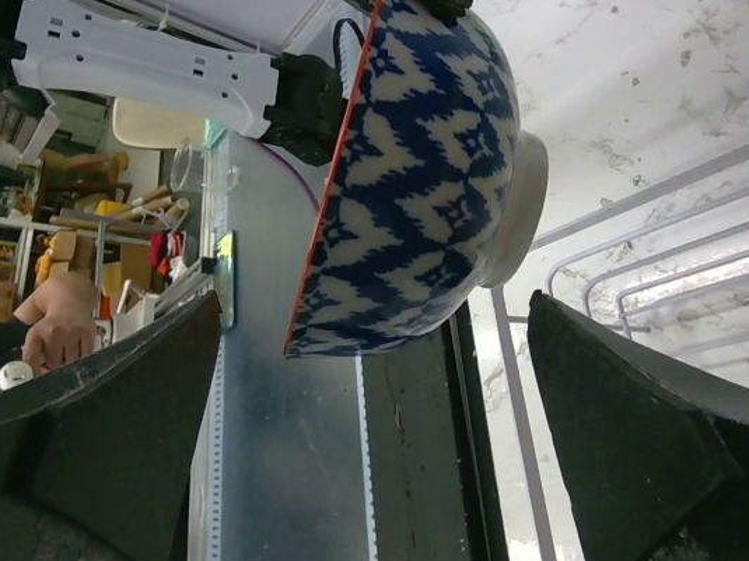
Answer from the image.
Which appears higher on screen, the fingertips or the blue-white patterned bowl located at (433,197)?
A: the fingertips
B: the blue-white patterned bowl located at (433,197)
B
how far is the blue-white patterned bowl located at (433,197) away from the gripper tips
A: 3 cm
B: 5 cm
B
